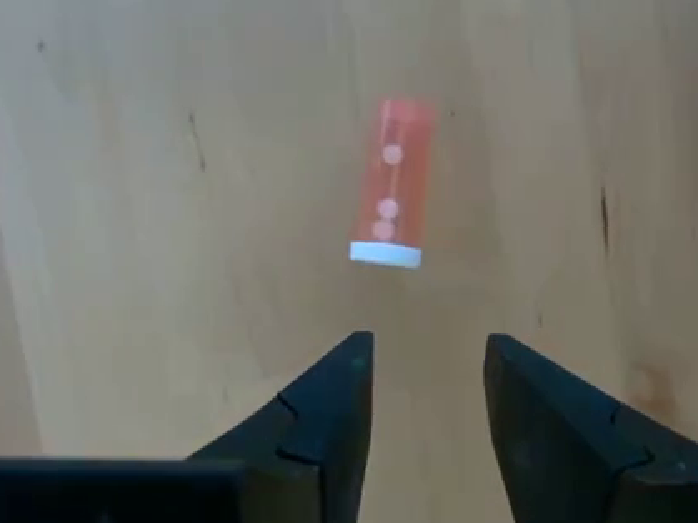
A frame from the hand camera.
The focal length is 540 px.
The spot at (249, 278) appears at a camera distance of 21.1cm.
The vector from the spot at (167, 192) to the tabletop at (229, 210) has a length of 2.3cm.
In this image, the depth of the tabletop at (229, 210) is roughly 20.9cm.
Taking depth into account, the spot at (262, 392) and the spot at (90, 155) are 10.9cm apart.
The camera sees the spot at (90, 155) at a depth of 20.4cm.
The actual distance between the spot at (249, 278) and the spot at (165, 72) is close to 8.3cm.
Looking through the camera, the spot at (582, 350) is about 22.6cm away.
The vector from the spot at (632, 77) to the spot at (582, 350) has a length of 12.1cm.
